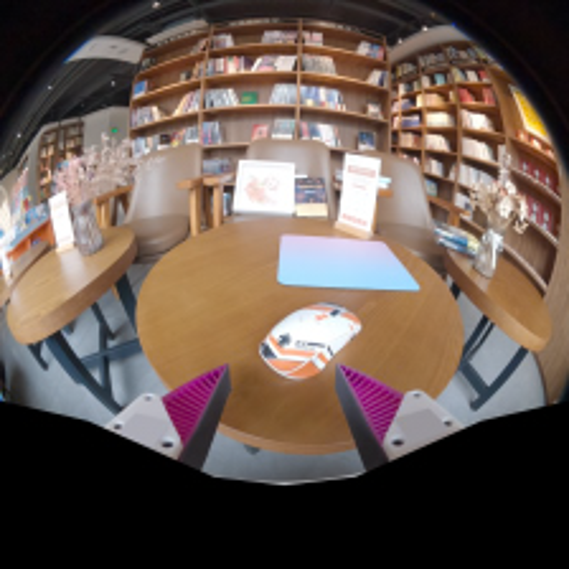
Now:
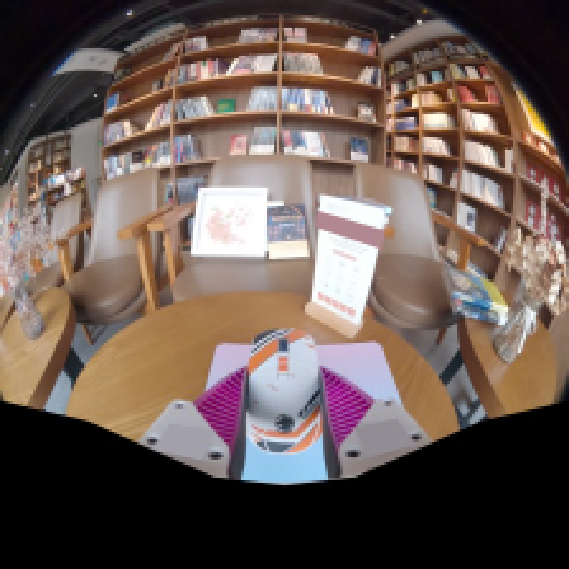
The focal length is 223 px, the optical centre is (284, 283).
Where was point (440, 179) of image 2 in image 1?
[441, 172]
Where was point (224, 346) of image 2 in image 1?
[286, 236]
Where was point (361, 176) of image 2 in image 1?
hidden
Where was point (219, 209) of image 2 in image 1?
[255, 177]
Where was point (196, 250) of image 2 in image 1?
[237, 206]
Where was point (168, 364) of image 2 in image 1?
[247, 243]
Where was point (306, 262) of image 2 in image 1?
[325, 218]
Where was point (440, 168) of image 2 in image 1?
[441, 163]
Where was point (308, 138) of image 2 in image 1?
[323, 130]
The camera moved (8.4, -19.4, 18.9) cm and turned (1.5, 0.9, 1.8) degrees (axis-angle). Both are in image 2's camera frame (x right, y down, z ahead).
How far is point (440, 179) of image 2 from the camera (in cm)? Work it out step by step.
Match in image 1: (441, 172)
Lens distortion: too large to triangulate
Depth ≈ 195.4 cm
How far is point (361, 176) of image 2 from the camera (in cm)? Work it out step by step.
Match in image 1: hidden, so can't triangulate
Depth ≈ 86.9 cm
